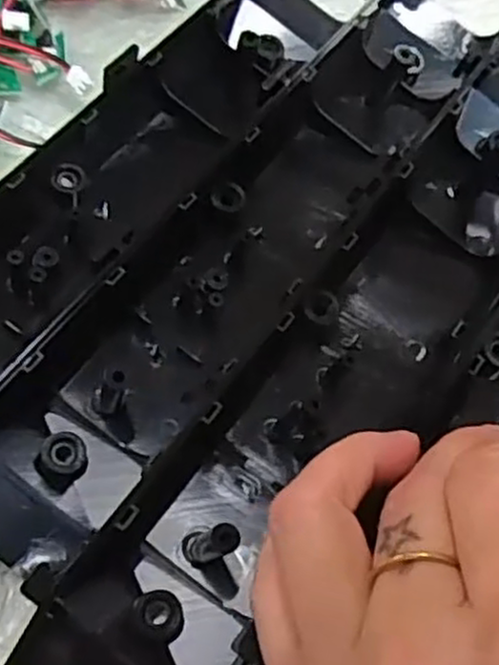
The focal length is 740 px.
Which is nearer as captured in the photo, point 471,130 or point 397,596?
point 397,596

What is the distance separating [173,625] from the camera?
0.622ft

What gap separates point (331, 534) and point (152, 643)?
0.224 feet

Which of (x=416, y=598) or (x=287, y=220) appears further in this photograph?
(x=287, y=220)

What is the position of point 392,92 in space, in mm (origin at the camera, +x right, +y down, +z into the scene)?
(56, -94, 305)

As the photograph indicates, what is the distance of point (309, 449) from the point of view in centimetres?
22.1

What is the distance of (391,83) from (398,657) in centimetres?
23.9

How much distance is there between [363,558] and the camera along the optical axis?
0.147 metres

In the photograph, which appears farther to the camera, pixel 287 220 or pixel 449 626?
pixel 287 220

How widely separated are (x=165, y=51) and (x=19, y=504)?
0.175 meters

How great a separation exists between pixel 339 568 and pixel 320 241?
0.474ft

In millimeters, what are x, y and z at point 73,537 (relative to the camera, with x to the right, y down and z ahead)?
(-49, 57, 202)

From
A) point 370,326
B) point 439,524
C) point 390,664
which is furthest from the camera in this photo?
point 370,326

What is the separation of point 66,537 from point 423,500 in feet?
0.337

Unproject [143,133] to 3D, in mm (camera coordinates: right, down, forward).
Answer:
(-41, -76, 294)

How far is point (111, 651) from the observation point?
0.181m

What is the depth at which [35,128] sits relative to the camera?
0.982 ft

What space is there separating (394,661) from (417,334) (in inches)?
5.44

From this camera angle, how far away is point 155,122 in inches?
11.65

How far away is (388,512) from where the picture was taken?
0.509ft

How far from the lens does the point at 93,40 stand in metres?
0.327

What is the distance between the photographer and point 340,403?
23.1 centimetres

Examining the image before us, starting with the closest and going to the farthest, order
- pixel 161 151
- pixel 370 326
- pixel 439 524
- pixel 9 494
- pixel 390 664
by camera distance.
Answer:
pixel 390 664 < pixel 439 524 < pixel 9 494 < pixel 370 326 < pixel 161 151
